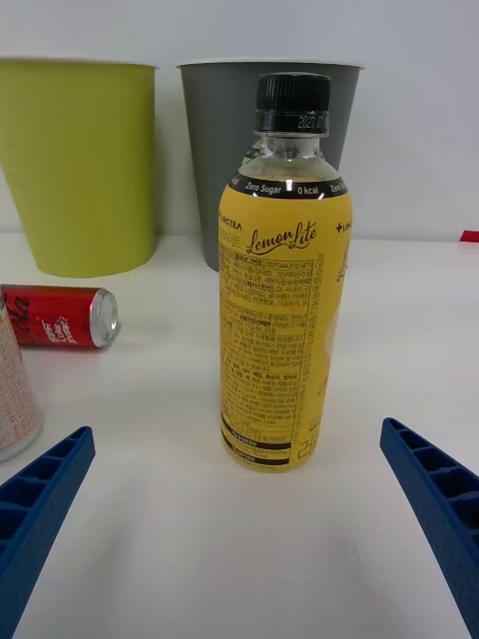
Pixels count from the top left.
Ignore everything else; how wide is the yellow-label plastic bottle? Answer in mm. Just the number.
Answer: 59
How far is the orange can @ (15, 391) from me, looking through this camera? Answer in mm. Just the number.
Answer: 236
